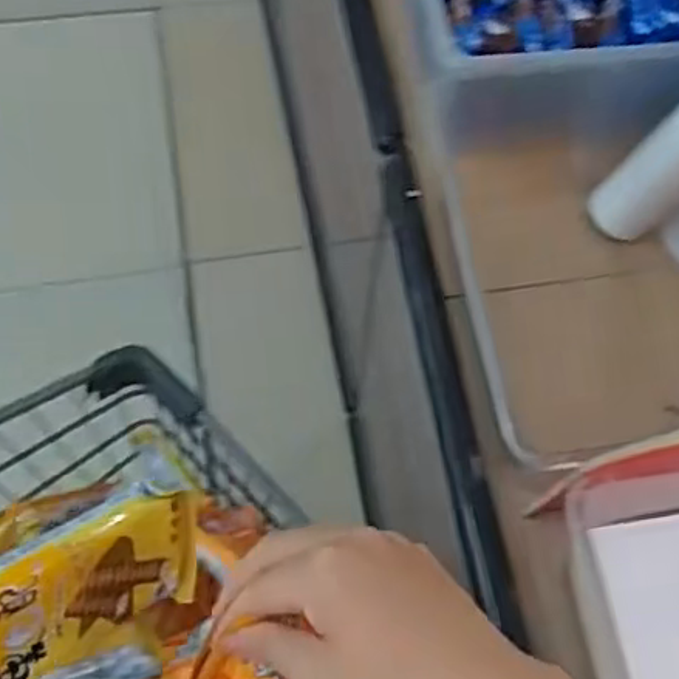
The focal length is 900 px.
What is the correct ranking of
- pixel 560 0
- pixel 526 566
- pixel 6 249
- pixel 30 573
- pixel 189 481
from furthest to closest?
pixel 6 249 > pixel 189 481 > pixel 560 0 > pixel 526 566 > pixel 30 573

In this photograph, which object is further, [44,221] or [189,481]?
[44,221]

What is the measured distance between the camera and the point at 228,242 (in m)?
1.577

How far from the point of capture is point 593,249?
0.784 m

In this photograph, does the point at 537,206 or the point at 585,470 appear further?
the point at 537,206

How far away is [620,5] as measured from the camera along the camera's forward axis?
74.5cm

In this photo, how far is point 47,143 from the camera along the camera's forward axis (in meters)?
1.666

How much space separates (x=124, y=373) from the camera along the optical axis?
748 mm

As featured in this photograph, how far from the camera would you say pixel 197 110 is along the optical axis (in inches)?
66.33

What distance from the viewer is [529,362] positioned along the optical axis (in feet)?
2.706

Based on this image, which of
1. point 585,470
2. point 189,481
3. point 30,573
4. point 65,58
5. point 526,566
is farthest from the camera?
point 65,58

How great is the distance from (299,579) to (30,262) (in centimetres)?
134.4

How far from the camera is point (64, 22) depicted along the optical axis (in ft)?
5.809

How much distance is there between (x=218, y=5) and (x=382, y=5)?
1.089 metres

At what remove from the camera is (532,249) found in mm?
809

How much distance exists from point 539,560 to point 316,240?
0.983 meters

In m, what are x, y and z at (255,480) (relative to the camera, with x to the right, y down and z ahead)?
(-0.066, 0.112, 0.721)

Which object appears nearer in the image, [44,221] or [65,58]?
[44,221]

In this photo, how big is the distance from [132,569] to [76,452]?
0.395 meters

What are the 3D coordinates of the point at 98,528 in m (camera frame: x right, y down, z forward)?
(-0.105, 0.082, 0.398)

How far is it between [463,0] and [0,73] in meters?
1.263

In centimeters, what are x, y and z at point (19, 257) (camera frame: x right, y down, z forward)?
(-55.5, -14.3, 156.6)

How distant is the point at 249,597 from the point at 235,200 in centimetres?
129.8
